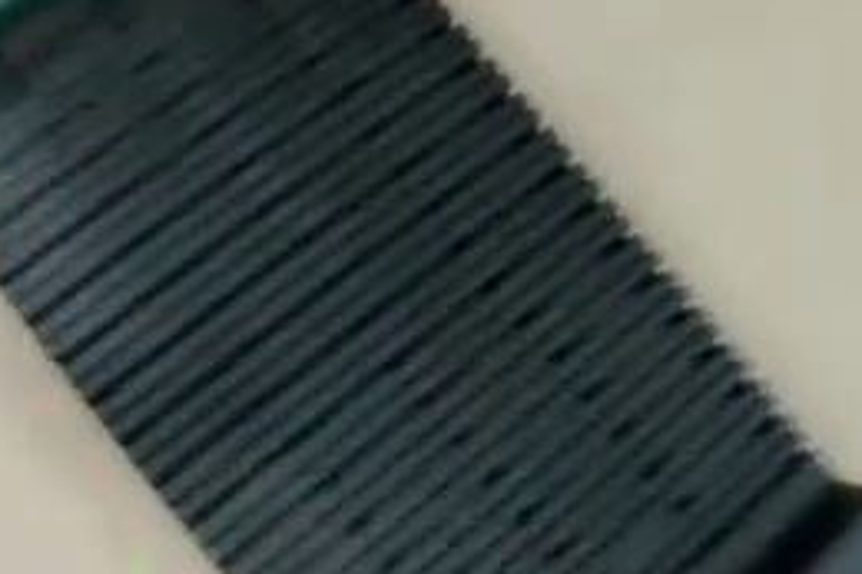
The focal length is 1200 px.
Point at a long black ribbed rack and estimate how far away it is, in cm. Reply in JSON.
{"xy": [363, 323], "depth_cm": 38.0}
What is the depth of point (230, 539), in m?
0.357
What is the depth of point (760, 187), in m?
0.440
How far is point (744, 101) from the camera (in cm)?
44.7
